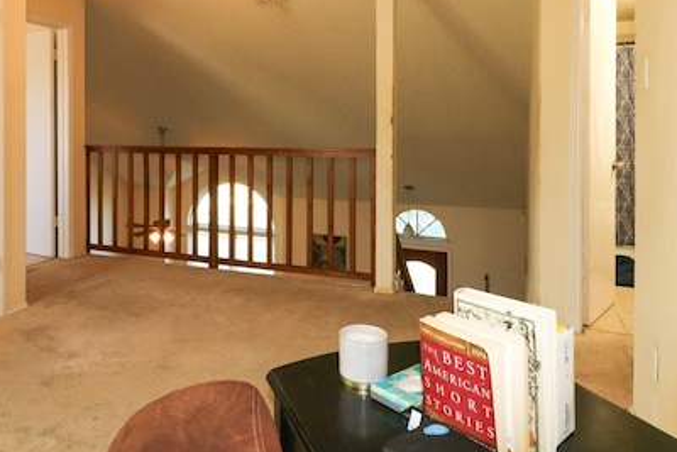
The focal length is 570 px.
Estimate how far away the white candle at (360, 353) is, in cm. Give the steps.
Endpoints: (362, 323), (362, 392)
Real size ≈ 14.2 cm
Size in pixels = 392 − 323 = 69 px
Distance = focal length × real size ÷ size in pixels = 570 × 14.2 ÷ 69 = 117.3 cm
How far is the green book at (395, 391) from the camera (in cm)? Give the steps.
Endpoints: (369, 394), (421, 373)
Real size ≈ 11.0 cm
Size in pixels = √((421 − 369)² + (394 − 373)²) = 56 px
Distance = focal length × real size ÷ size in pixels = 570 × 11.0 ÷ 56 = 112.0 cm
